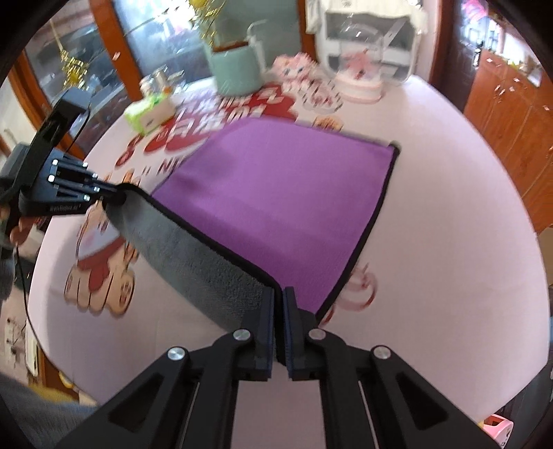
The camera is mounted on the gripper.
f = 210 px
In this image, the depth of the spot at pixel (375, 75) is roughly 12.4 in.
The camera sees the spot at pixel (217, 351) at a depth of 2.6 in.
Comparing the spot at pixel (248, 347) and the spot at pixel (347, 193), the smaller distance from the camera belongs to the spot at pixel (248, 347).
For the spot at pixel (108, 227) versus the spot at pixel (136, 135), the deeper object is the spot at pixel (136, 135).
The distance from the camera to the spot at pixel (432, 209) is 8.5 in.
